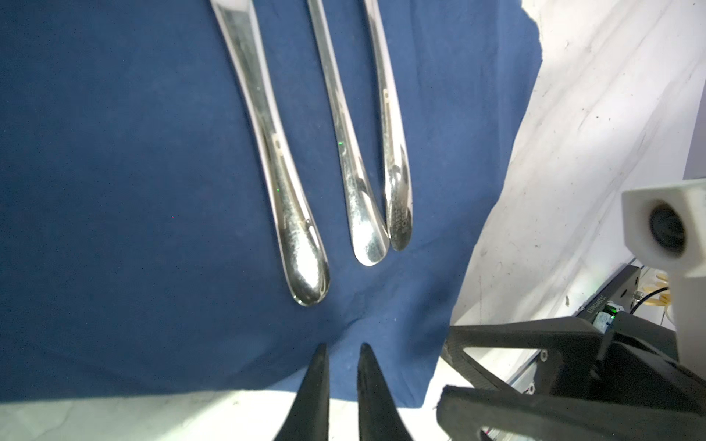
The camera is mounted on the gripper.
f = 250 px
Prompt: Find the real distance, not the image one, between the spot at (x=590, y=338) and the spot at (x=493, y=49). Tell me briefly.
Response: That's roughly 0.14 m.

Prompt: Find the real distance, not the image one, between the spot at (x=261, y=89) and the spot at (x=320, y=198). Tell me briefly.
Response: That's roughly 0.04 m.

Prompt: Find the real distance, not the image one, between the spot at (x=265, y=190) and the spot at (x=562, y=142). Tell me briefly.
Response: That's roughly 0.20 m.

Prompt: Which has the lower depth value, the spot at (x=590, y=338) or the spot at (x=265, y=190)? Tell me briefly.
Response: Closer: the spot at (x=265, y=190)

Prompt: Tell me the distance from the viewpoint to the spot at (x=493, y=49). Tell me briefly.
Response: Close to 0.11 m.

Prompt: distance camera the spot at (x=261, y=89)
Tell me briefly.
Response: The spot at (x=261, y=89) sits about 0.07 m away.

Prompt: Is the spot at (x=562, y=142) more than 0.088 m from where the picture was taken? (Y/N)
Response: Y.

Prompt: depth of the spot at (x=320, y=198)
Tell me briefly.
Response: It's roughly 0.09 m from the lens.

